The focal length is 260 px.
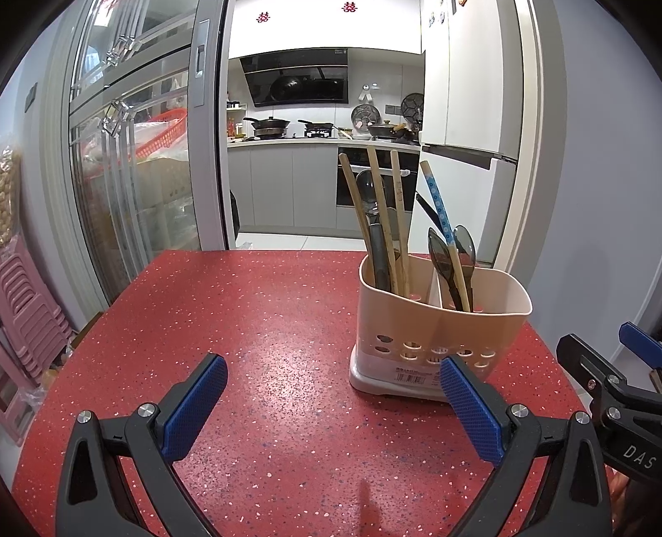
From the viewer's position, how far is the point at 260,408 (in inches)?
8.94

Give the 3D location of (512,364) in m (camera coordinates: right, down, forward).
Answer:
(0.250, 0.128, 0.269)

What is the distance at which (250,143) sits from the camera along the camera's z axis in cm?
177.5

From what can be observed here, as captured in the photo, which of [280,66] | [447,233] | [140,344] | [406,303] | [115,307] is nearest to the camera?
[406,303]

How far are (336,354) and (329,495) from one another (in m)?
0.172

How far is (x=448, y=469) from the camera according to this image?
0.163 m

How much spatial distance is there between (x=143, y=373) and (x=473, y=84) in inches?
38.53

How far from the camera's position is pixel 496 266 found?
0.486 meters

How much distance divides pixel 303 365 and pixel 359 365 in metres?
0.074

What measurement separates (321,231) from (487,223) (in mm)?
1609

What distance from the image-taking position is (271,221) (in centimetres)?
208.8

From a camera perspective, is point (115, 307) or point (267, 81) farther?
point (267, 81)

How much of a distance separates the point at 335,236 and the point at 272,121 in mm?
1126

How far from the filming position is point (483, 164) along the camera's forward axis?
0.541 m

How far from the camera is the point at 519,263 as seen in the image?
42.4cm

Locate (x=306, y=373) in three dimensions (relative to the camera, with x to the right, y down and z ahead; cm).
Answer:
(-2.8, 11.8, 27.2)

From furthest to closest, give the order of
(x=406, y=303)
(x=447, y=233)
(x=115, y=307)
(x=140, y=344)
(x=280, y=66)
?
(x=280, y=66) > (x=115, y=307) > (x=140, y=344) > (x=447, y=233) > (x=406, y=303)

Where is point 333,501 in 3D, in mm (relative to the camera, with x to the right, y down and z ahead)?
(1, 190, 145)

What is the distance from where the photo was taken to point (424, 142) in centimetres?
117.1

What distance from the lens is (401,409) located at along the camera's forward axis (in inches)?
9.04

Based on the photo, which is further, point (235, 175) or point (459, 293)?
point (235, 175)

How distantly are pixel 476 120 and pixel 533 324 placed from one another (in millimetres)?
574
